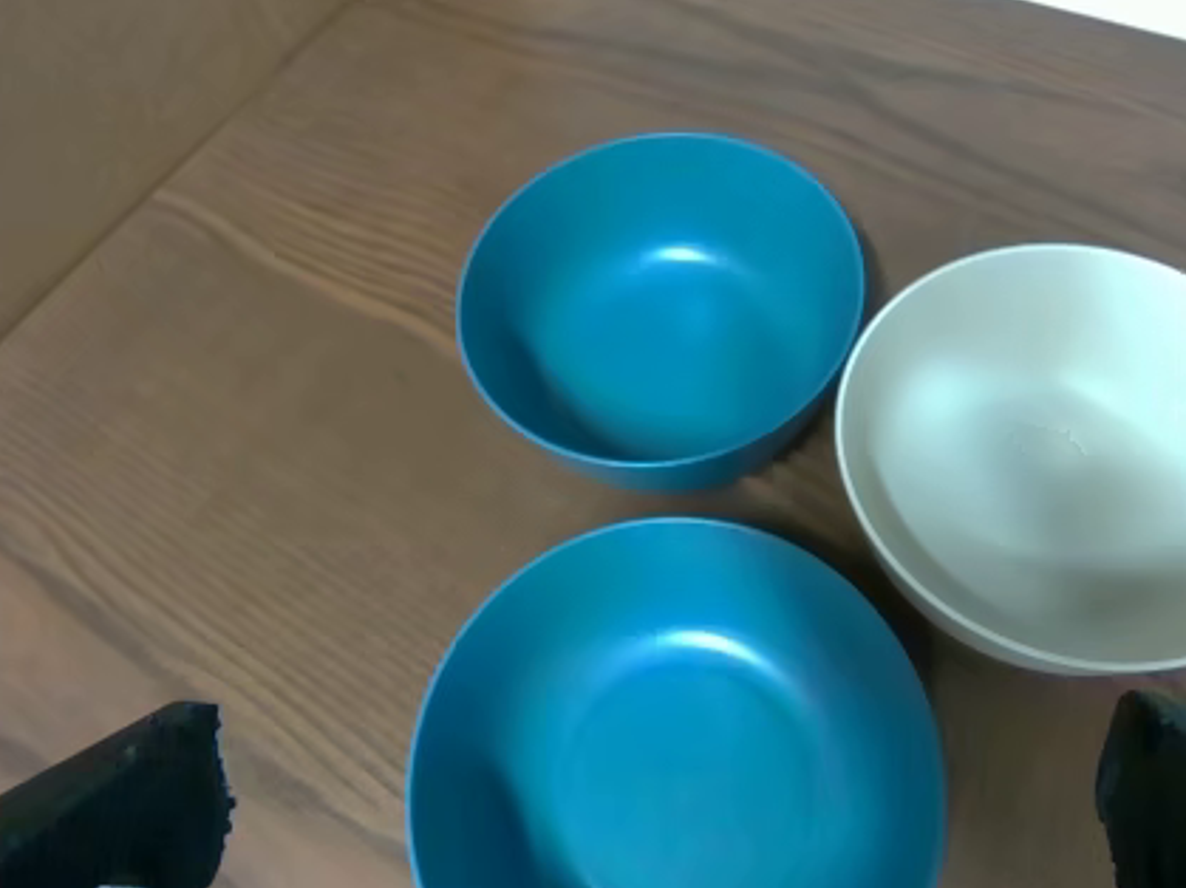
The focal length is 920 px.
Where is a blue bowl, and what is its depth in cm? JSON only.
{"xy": [677, 776], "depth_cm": 33.9}
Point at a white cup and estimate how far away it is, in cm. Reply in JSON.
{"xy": [1094, 468], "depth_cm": 38.2}
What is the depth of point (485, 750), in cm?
32.9
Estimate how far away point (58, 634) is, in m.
0.405
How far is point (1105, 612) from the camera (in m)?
0.350
